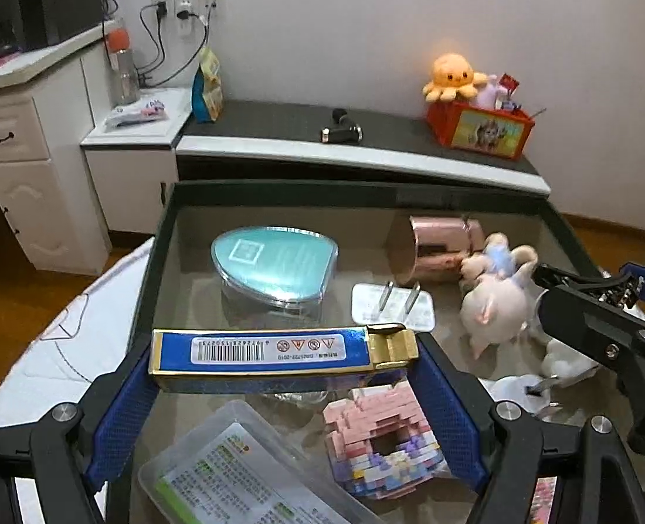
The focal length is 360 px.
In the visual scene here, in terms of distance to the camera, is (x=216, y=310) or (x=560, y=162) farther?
(x=560, y=162)

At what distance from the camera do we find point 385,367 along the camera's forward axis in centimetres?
10.3

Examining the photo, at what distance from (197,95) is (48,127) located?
1.481 ft

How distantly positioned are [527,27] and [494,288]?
1.31 metres

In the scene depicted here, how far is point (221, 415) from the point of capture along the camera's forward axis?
0.442ft

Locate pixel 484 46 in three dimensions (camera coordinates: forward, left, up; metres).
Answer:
(1.017, -0.597, 0.738)

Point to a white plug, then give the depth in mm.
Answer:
[393, 306], 165 mm

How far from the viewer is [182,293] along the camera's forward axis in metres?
0.21

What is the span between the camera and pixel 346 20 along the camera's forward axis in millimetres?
966

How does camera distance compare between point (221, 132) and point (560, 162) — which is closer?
point (221, 132)

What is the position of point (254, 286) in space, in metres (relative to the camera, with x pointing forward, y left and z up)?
(0.181, 0.034, -0.012)

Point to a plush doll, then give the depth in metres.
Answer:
(495, 299), 0.182 metres

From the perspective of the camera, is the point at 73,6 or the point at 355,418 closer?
the point at 355,418

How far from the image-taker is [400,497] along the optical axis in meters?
0.14

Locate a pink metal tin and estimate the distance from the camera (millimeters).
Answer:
(438, 244), 213 millimeters

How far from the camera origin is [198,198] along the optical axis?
0.21 meters

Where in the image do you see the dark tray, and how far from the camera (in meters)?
[291,193], 0.216 meters

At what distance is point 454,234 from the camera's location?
21.6 centimetres

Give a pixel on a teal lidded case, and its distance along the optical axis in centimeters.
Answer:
(273, 258), 19.4 centimeters

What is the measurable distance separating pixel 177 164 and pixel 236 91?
15.63 inches

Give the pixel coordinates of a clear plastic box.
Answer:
(255, 506)

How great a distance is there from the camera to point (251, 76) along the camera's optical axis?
1091 mm

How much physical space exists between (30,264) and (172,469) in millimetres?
1349
